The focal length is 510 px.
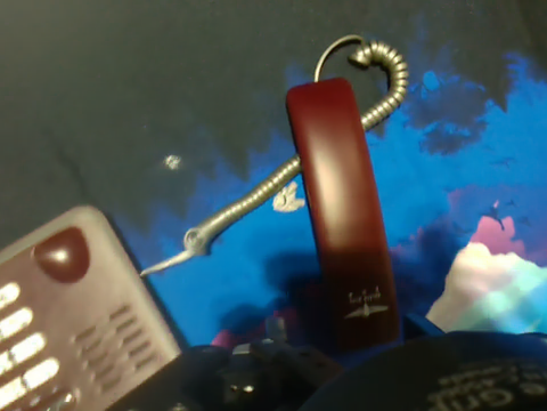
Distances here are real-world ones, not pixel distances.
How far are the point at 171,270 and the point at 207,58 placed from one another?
0.158 metres

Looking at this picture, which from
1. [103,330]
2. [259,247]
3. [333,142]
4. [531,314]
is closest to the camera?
[103,330]

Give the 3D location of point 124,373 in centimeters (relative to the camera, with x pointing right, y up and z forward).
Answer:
(-9.6, -10.9, 33.1)

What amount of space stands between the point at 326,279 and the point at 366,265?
1.15 inches

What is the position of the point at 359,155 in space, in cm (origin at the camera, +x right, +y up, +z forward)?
(6.0, 3.4, 35.9)

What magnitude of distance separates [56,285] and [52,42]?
173mm

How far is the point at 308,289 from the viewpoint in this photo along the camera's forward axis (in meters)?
0.388

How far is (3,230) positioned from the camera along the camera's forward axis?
36.1 cm

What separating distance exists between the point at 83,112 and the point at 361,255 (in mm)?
223

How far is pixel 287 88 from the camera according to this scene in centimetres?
38.8

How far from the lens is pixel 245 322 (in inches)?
15.04

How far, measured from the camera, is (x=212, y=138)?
38.1cm

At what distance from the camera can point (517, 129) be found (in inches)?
16.15

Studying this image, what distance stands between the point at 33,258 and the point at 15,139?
3.49 inches

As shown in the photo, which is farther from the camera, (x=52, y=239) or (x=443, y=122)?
(x=443, y=122)

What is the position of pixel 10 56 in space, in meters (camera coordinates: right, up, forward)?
(-0.187, 0.106, 0.363)

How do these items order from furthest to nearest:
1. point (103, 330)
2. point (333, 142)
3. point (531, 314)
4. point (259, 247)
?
point (531, 314)
point (259, 247)
point (333, 142)
point (103, 330)

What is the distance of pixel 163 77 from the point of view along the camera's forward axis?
1.236ft

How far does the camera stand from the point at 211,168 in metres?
0.380

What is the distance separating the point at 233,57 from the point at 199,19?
1.43 inches

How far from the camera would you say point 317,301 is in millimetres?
389

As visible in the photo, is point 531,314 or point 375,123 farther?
point 531,314

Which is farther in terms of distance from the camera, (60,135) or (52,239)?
(60,135)
